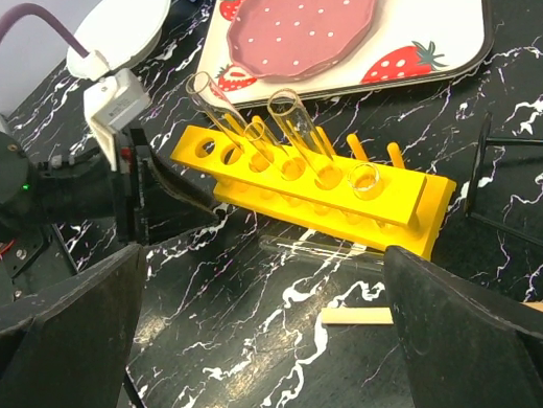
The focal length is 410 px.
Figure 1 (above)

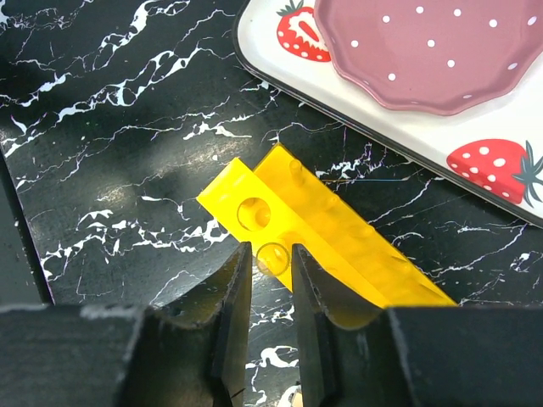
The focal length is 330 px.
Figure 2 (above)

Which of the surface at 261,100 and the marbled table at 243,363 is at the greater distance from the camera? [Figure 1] the surface at 261,100
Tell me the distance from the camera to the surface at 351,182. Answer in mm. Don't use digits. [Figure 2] three hundred millimetres
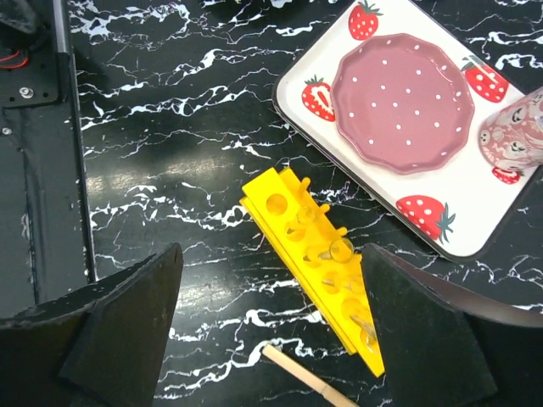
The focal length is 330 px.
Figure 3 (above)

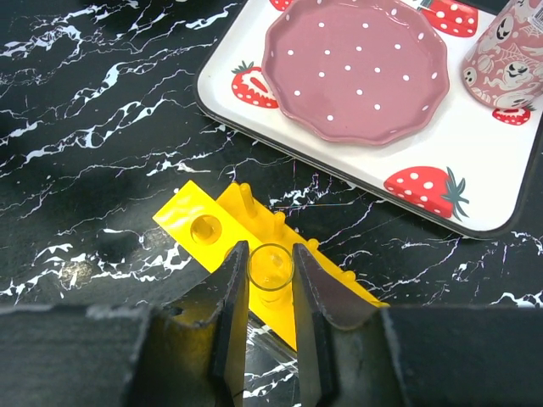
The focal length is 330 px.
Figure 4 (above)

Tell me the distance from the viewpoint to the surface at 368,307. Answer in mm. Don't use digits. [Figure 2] seventy-eight millimetres
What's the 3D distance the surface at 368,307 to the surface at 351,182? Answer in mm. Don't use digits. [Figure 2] two hundred thirty-two millimetres
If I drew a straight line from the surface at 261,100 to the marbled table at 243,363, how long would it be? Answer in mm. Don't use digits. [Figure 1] two hundred eighty-three millimetres
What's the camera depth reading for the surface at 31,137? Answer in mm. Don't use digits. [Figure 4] three hundred forty-seven millimetres
